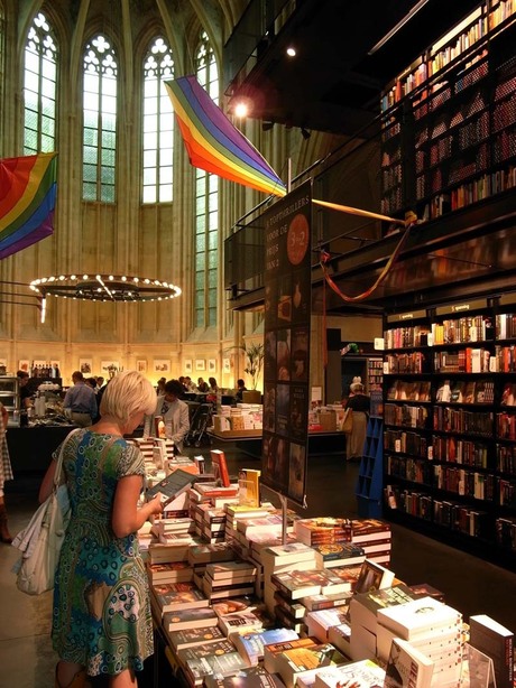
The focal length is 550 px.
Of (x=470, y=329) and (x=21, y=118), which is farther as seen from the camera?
(x=21, y=118)

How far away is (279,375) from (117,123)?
2618 cm

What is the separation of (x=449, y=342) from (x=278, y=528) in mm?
3484

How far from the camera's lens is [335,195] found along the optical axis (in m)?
8.84

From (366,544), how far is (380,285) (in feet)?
12.8

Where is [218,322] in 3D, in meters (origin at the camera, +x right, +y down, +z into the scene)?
(-1.68, -0.92, 23.02)

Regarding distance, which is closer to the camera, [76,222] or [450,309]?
[450,309]

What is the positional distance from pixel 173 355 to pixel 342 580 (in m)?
22.8

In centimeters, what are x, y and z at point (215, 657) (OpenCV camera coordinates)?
(-16, 121, 210)

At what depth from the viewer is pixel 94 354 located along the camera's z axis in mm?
24641

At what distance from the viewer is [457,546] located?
5328 mm

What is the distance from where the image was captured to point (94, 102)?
25547mm

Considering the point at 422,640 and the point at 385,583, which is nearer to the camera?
the point at 422,640

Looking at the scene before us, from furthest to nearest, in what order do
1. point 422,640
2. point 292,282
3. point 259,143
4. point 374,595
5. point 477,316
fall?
point 259,143 → point 477,316 → point 292,282 → point 374,595 → point 422,640

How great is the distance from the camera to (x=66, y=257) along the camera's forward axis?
79.6 ft

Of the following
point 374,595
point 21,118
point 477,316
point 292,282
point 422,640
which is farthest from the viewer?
point 21,118

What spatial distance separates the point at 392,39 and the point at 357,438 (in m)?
6.53

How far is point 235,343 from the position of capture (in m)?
20.8

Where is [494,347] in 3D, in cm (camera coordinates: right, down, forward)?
(224, 4, 517)

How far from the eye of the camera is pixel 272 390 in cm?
280

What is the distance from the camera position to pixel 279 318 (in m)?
2.71

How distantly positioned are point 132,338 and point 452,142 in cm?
2146

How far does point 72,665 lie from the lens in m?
1.97
